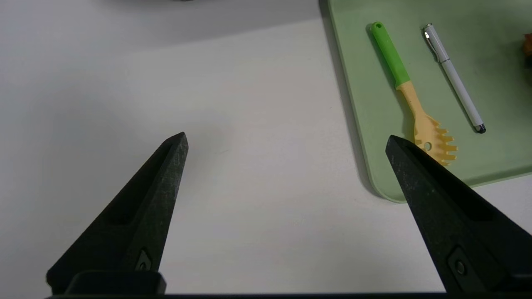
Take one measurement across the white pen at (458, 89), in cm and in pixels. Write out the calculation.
Real span ≈ 13.8 cm
Opposite edges: (425, 25), (481, 133)
Apparent span = √((481 − 425)² + (133 − 25)²) = 122 px
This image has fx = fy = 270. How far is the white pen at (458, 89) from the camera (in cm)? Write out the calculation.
Depth = focal length × real span / apparent span = 270 × 13.8 / 122 = 30.5 cm
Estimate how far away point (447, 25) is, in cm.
31.3
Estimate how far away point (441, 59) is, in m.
0.303
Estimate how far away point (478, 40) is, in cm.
31.3
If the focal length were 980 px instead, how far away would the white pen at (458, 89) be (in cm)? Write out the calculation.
Depth = focal length × real span / apparent span = 980 × 13.8 / 122 = 110.9 cm
